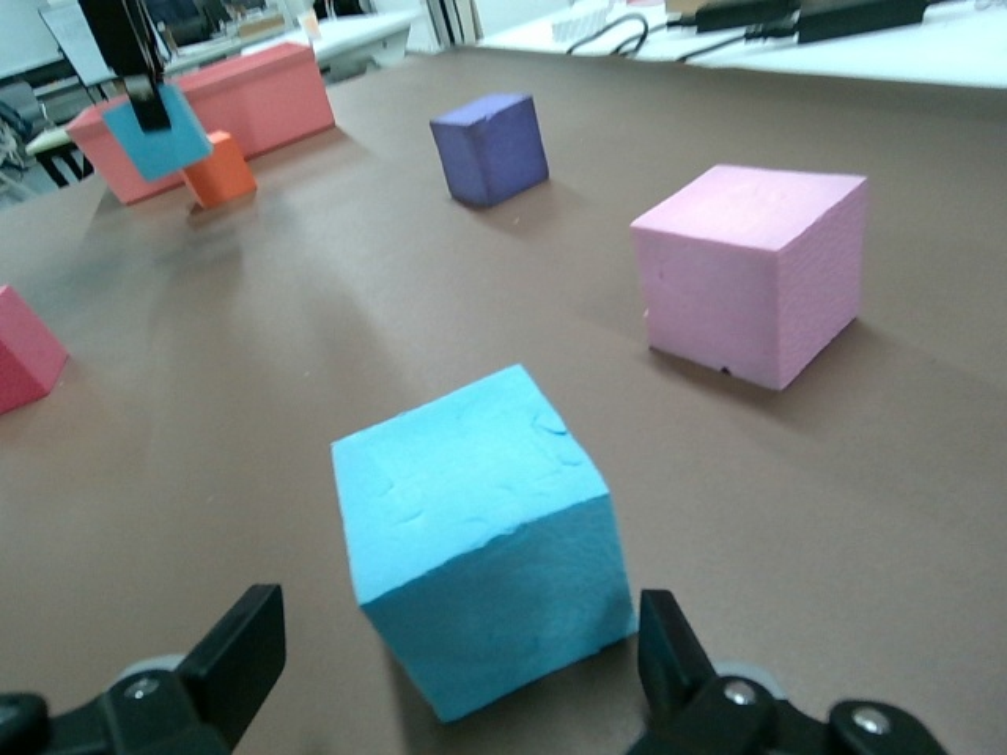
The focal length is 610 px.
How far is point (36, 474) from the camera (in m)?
0.331
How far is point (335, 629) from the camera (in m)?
0.204
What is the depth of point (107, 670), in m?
0.215
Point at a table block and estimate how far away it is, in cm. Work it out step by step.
Pixel: (488, 140)
Edges: (443, 164), (540, 136)
Span in the image = sqrt((540 - 443)^2 + (164 - 136)^2) = 101 px
Actual span ≈ 7.9 cm
Depth = focal length * actual span / span in the image = 610 * 7.9 / 101 = 47.7 cm
